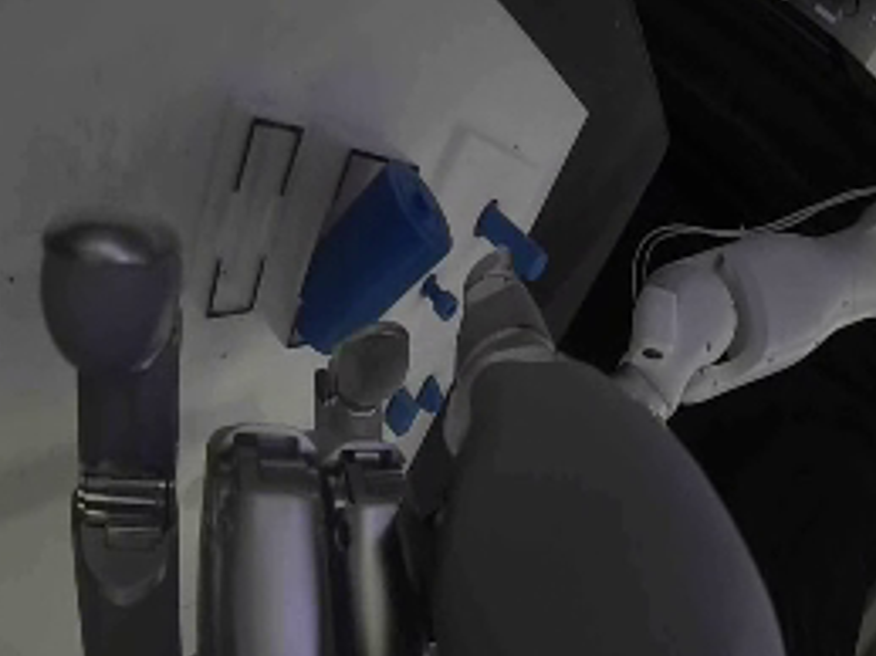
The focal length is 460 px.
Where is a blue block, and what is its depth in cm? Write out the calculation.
Location: (366, 255)
Opposite edges: (298, 325), (429, 194)
Size in the image = √((429 - 298)² + (325 - 194)²) = 185 px
Physical size ≈ 6.3 cm
Depth = focal length · physical size / size in the image = 460 · 6.3 / 185 = 15.7 cm
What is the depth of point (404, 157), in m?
0.188
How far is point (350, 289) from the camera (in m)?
0.159
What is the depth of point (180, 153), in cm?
11.4
